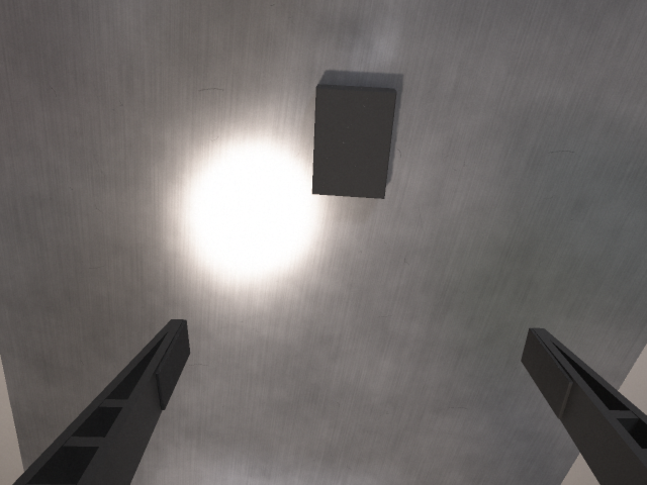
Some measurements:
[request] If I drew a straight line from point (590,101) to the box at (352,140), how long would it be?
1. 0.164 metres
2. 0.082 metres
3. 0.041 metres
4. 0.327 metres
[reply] 1
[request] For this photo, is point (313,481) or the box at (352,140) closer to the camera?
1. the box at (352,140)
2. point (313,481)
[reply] 1
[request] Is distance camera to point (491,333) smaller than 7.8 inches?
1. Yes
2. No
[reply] 2
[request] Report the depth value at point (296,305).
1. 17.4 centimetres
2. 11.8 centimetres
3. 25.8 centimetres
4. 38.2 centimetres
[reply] 4
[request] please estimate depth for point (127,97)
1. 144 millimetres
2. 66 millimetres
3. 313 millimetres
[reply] 3
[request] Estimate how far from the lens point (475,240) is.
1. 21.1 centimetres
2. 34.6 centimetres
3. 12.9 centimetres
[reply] 2
